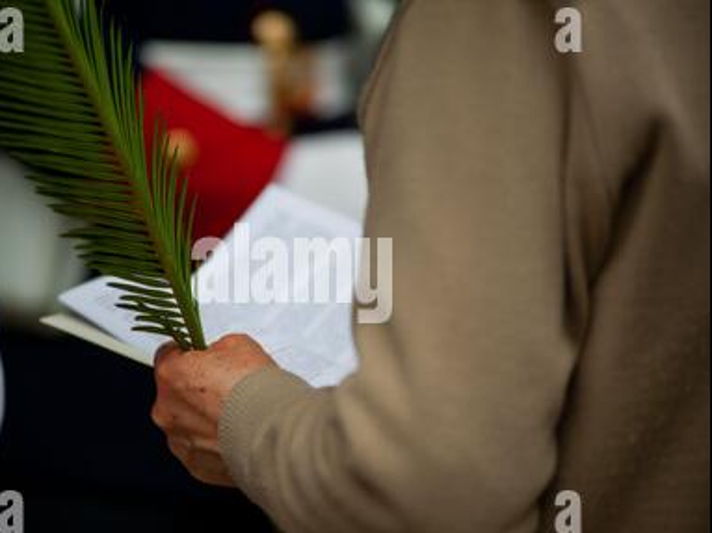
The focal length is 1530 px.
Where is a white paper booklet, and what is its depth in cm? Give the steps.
Pixel: (268, 324)
Endpoints: (41, 320), (350, 283)
Size in the image = √((350 − 41)² + (320 − 283)²) = 311 px
True size ≈ 24.0 cm
Depth = focal length × true size ÷ size in the image = 1530 × 24.0 ÷ 311 = 118.1 cm
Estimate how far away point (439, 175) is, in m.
0.963
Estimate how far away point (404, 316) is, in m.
0.964
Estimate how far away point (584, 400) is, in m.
0.994
